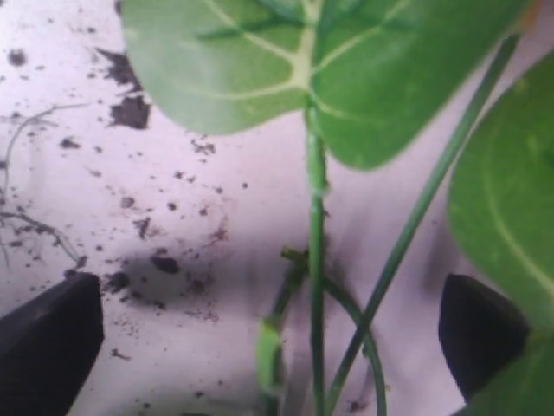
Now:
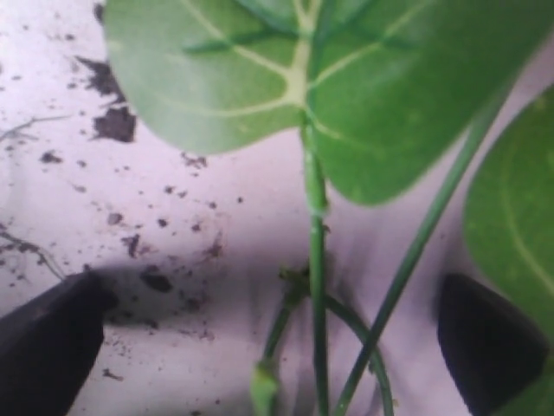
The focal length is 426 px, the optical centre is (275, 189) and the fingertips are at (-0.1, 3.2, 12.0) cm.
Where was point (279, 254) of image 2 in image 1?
[281, 239]
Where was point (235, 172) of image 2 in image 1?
[240, 159]
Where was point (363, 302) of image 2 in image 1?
[358, 286]
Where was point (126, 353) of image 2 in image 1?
[134, 333]
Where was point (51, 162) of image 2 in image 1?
[70, 148]
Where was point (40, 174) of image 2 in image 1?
[59, 159]
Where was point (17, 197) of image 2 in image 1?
[37, 180]
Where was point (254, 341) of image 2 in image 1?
[256, 323]
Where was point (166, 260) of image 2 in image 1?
[175, 243]
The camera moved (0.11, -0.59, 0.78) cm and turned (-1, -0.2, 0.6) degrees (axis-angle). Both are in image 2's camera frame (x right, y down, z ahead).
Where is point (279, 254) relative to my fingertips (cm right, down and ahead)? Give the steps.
Match in image 1: (281, 239)
Lens distortion: small
With the camera's turn undone = (281, 239) rotated by (1, 0.2, -0.6) degrees = (283, 231)
Shift in y = 231 - 254 = -23 px
Pixels from centre = 231 - 189 = 42 px
Depth = (focal length · move down - pixels from centre · move ahead) / shift = (426 · (-0.59) - 42 · 0.78) / (-23) = (-251.34 - 32.76) / (-23) = -284.1 / (-23) = 12.4 cm
Right of the camera = (x - centre x) · depth / focal length = (279 - 275) · 12.4 / 426 = 0.1 cm
Down from the camera = (y - centre y) · depth / focal length = (254 - 189) · 12.4 / 426 = 1.9 cm
Offset = (right, down, depth) - fingertips = (0.1, 1.9, 12.4) - (-0.1, 3.2, 12.0) = (0.2, -1.3, 0.4) cm
Between the fingers? maybe
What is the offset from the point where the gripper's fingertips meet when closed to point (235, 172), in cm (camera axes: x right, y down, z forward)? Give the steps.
Match in image 1: (240, 159)
Lens distortion: small
With the camera's turn undone = (240, 159) rotated by (1, 0.2, -0.6) degrees = (241, 152)
Shift in y = 152 - 172 = -20 px
Pixels from centre = 152 - 189 = -37 px
Depth = (focal length · move down - pixels from centre · move ahead) / shift = (426 · (-0.59) - (-37) · 0.78) / (-20) = (-251.34 - (-28.86)) / (-20) = -222.48 / (-20) = 11.1 cm
Right of the camera = (x - centre x) · depth / focal length = (235 - 275) · 11.1 / 426 = -1.0 cm
Down from the camera = (y - centre y) · depth / focal length = (172 - 189) · 11.1 / 426 = -0.4 cm
Offset = (right, down, depth) - fingertips = (-1.0, -0.4, 11.1) - (-0.1, 3.2, 12.0) = (-0.9, -3.6, -0.9) cm
Between the fingers? no
